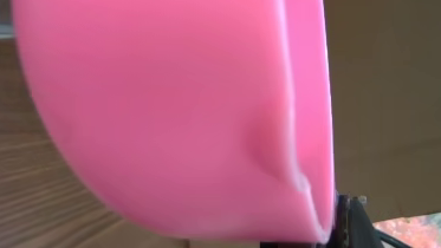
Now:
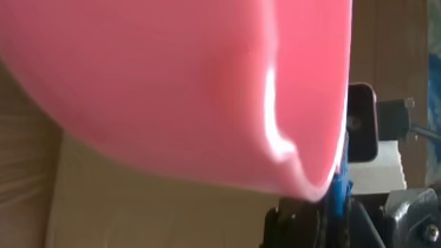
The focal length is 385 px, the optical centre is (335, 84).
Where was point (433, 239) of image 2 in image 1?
moved
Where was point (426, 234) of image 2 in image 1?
moved
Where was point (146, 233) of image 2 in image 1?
hidden
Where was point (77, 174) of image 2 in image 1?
hidden
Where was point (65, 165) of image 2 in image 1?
hidden
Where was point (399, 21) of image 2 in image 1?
out of view
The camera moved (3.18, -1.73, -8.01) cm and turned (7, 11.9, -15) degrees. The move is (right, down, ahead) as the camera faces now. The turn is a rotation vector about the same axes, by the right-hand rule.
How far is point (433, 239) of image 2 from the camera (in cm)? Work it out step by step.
In image 1: it moved, so can't triangulate
Depth by eye ≈ 16.3 cm
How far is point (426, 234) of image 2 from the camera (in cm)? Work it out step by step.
In image 1: it moved, so can't triangulate
Depth by eye ≈ 16.2 cm
